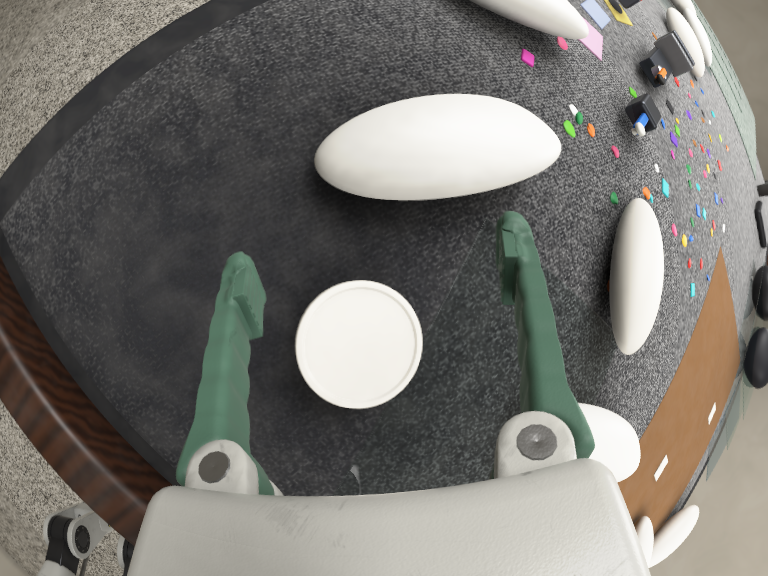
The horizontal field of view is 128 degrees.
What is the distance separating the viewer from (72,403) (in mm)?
209

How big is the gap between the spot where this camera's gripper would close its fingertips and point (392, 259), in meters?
0.151

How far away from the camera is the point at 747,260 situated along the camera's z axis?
0.712m

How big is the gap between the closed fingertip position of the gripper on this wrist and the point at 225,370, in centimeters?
9.6

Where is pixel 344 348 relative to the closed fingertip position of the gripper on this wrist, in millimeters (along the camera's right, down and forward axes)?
(-26, 64, 90)

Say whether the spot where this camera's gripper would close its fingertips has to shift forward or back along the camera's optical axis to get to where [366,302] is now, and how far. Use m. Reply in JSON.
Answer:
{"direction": "forward", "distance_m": 0.096}

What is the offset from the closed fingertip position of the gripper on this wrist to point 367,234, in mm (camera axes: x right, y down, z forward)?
(-11, -34, 143)

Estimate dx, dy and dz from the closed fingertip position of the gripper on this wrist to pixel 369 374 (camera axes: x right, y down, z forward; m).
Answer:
(-0.007, 0.086, 0.096)

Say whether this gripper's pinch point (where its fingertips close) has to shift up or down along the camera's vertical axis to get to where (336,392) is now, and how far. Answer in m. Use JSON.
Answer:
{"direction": "down", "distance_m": 0.099}

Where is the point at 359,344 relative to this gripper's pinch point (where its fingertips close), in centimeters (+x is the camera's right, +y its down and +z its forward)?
(-1.5, 6.1, 9.4)

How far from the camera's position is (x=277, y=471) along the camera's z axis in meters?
0.292

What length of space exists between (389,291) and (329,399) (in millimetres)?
99

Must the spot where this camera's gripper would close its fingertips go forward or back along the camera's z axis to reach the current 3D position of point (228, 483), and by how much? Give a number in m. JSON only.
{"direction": "back", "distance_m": 0.110}

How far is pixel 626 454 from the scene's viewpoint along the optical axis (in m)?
0.335

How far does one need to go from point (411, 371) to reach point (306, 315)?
9.8 cm

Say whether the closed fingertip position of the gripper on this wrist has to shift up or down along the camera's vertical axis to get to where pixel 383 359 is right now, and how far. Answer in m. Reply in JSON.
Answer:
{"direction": "down", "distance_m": 0.074}

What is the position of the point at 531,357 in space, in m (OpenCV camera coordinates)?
(0.042, 0.020, 0.090)

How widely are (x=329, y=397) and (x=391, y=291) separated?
0.098m

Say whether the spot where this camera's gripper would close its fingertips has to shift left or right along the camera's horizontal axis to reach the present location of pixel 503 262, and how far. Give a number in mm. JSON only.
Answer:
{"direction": "right", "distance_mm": 54}

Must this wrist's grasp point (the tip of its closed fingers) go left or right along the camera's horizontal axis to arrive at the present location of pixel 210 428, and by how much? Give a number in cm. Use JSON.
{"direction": "left", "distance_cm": 4.4}
